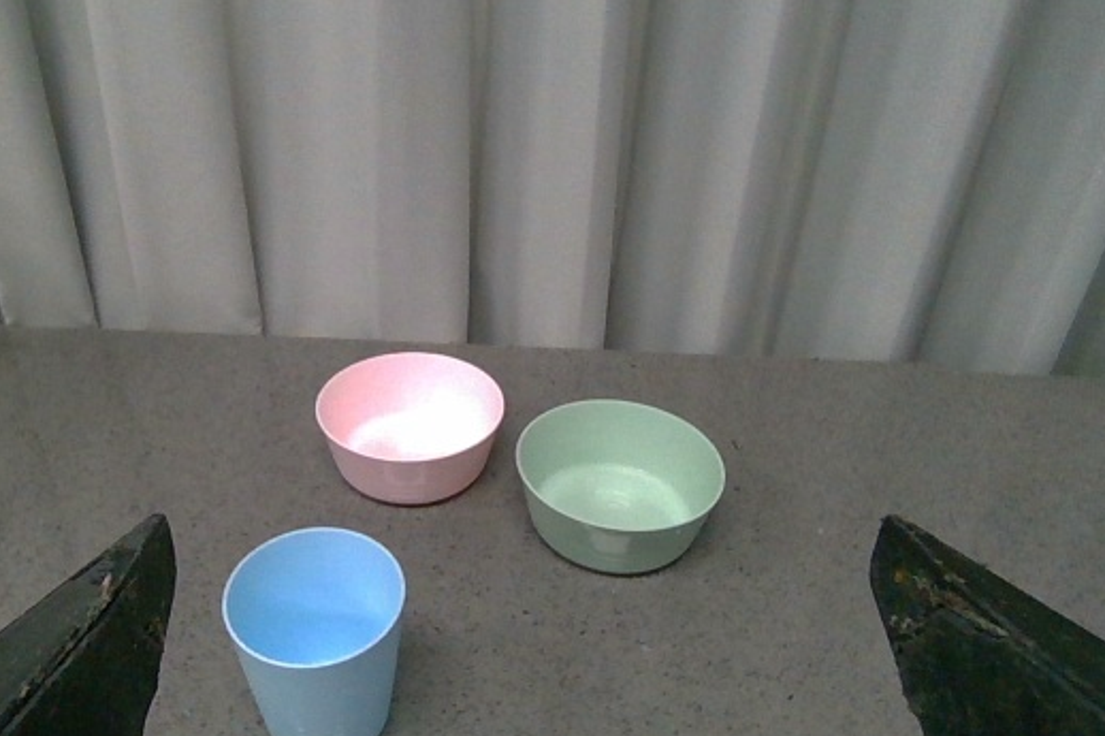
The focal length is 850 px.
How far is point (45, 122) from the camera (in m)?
0.634
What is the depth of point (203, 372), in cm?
66.1
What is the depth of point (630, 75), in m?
0.606
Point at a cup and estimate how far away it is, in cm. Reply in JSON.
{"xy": [314, 598], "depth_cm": 40.7}
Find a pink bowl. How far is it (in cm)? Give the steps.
Pixel: (408, 421)
Opposite edges: (321, 428), (498, 428)
Apparent size = 498 − 321 = 177 px
True size ≈ 11.4 cm
Distance from the camera = focal length × true size / apparent size = 850 × 11.4 / 177 = 54.7 cm
